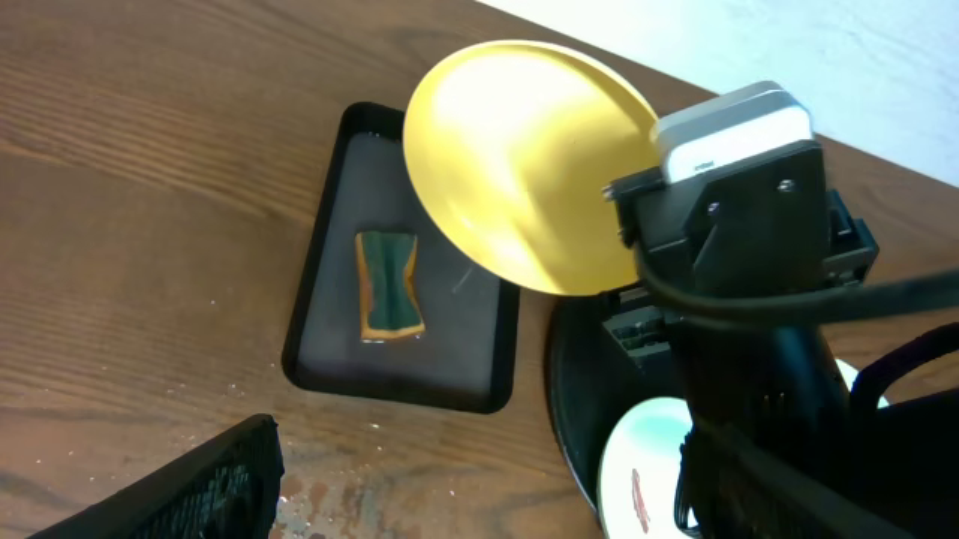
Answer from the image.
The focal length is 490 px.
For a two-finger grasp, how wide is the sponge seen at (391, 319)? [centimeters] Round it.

The estimated width of the sponge seen at (391, 319) is 5 cm.

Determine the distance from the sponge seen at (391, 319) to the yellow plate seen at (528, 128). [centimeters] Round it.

In the real scene, the sponge seen at (391, 319) and the yellow plate seen at (528, 128) are separated by 21 cm, point to point.

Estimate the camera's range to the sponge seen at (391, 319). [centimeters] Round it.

From the lens, the sponge seen at (391, 319) is about 42 cm away.

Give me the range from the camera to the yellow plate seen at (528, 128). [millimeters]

The camera sees the yellow plate seen at (528, 128) at a depth of 284 mm.

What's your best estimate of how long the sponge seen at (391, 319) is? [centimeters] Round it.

Lengthwise, the sponge seen at (391, 319) comes in at around 9 cm.

